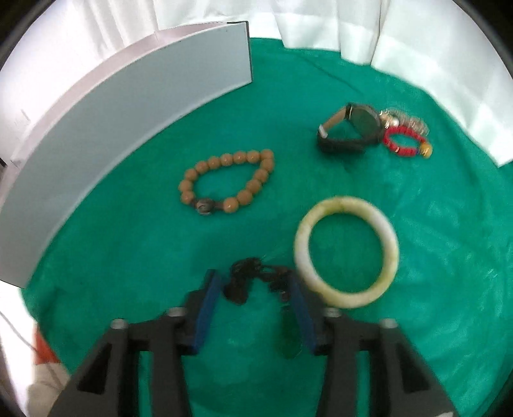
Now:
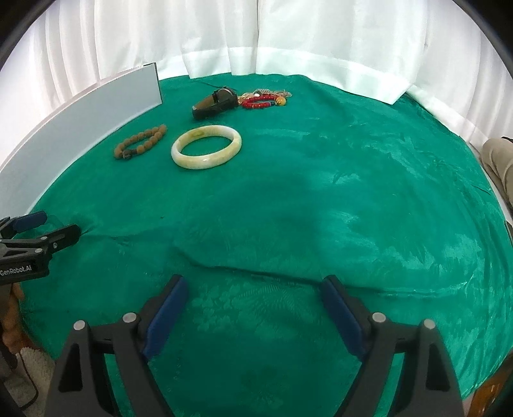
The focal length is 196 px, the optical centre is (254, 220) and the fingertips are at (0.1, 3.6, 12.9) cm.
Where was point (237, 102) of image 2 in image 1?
[379, 136]
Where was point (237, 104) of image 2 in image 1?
[378, 140]
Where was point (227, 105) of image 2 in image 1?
[369, 142]
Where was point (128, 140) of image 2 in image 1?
[204, 164]
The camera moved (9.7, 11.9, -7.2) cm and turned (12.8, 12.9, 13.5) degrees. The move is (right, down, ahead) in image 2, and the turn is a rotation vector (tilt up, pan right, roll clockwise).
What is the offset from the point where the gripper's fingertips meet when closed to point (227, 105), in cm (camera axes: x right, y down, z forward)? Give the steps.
Match in image 1: (369, 142)
Lens distortion: too large to triangulate
Depth by eye ~ 25.5 cm
Right of the camera ~ -4.1 cm
Down from the camera ~ -17.2 cm
Offset = (right, down, depth) - fingertips = (-4.1, -17.2, 25.5) - (0.1, 3.6, 12.9) = (-4.2, -20.8, 12.6) cm
Would closing now pinch that exact spot? no
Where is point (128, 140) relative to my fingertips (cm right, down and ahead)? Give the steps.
Match in image 1: (204, 164)
Lens distortion: too large to triangulate
Depth by eye ~ 22.0 cm
Right of the camera ~ -18.0 cm
Down from the camera ~ -11.5 cm
Offset = (right, down, depth) - fingertips = (-18.0, -11.5, 22.0) - (0.1, 3.6, 12.9) = (-18.1, -15.1, 9.1) cm
Would closing now pinch that exact spot? no
